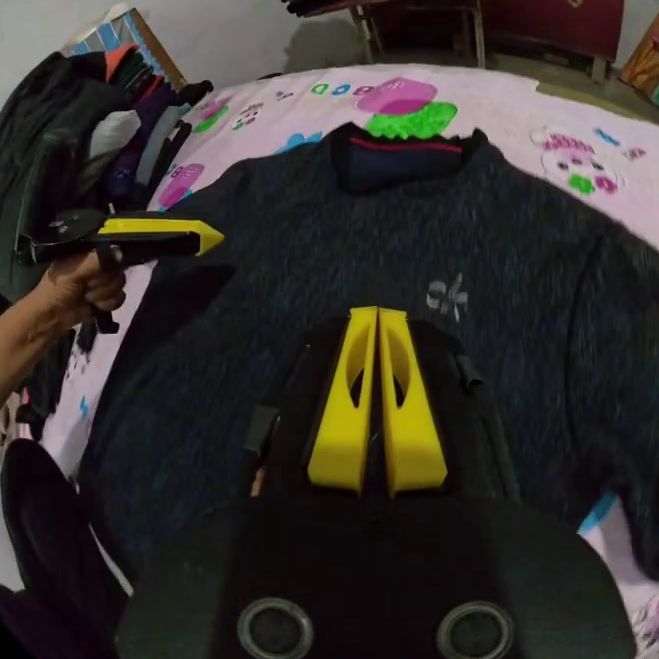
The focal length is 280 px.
The range from the camera to the spot at <431, 273> is 252 millimetres.
The spot at <194, 212> and the spot at <431, 273> are 416 millimetres apart.
The depth of the spot at <235, 457> is 262 millimetres.
Comparing the spot at <232, 237> with the spot at <194, 212>, the nearer to the camera is the spot at <232, 237>.
The distance separating the spot at <235, 457> and the spot at <273, 335> is roughly 129 millimetres.
The spot at <232, 237> lies at a distance from the spot at <621, 332> of about 470 millimetres.
Along the camera's viewing axis, the spot at <273, 335> is 292 millimetres out.
The range from the camera to the spot at <456, 143> is 287 millimetres.
